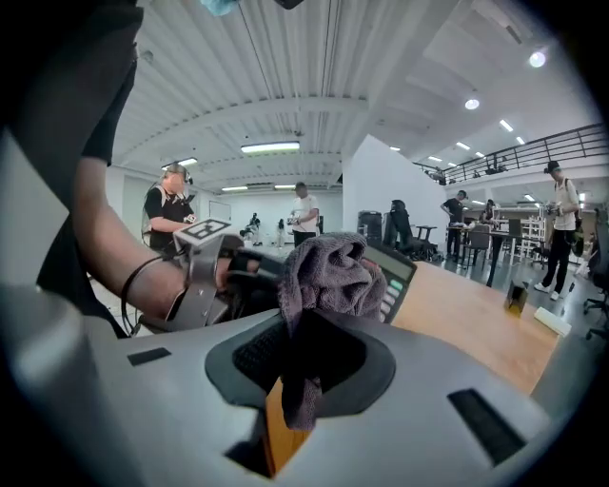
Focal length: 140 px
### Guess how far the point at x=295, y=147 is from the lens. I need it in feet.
Looks like 8.4 ft.

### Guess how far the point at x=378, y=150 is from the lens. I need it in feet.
Looks like 11.0 ft.

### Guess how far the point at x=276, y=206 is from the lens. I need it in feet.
Looks like 17.5 ft.

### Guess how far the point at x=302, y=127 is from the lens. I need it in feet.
Looks like 7.7 ft.

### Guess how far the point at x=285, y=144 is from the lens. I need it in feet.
Looks like 8.0 ft.

